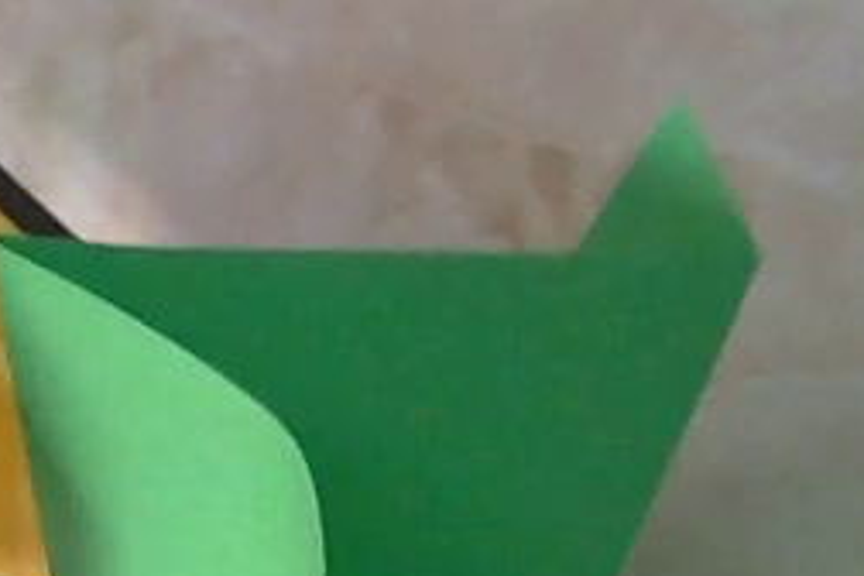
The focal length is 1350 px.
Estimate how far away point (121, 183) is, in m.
0.288
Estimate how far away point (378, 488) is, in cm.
12.9
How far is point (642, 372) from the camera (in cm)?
13.4
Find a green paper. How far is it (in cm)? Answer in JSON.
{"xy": [485, 409], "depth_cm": 13.0}
